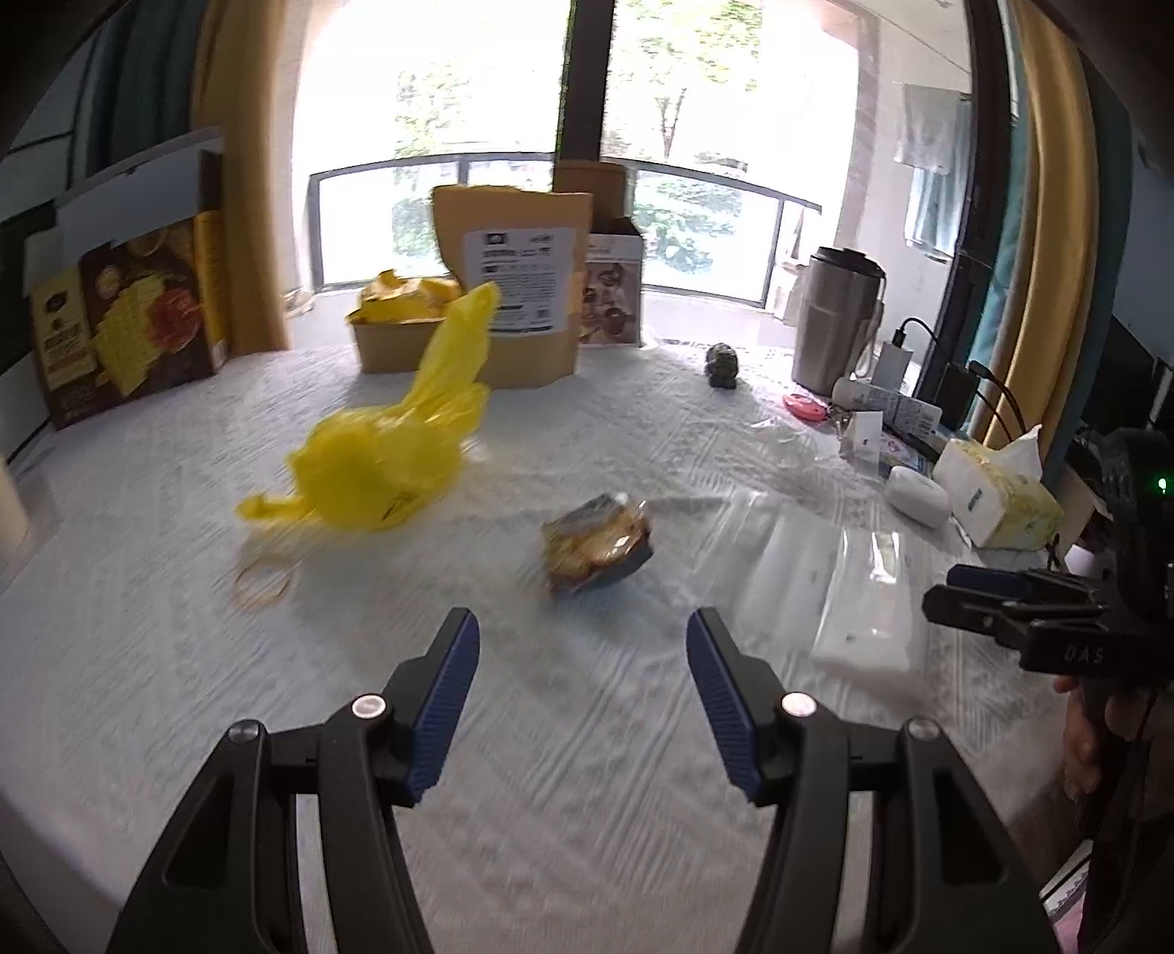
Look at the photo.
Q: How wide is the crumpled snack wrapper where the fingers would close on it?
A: approximately 5.4 centimetres
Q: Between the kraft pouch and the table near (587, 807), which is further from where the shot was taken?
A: the kraft pouch
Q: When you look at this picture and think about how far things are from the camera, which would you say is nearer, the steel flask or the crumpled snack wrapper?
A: the crumpled snack wrapper
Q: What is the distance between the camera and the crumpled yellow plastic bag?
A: approximately 20.4 centimetres
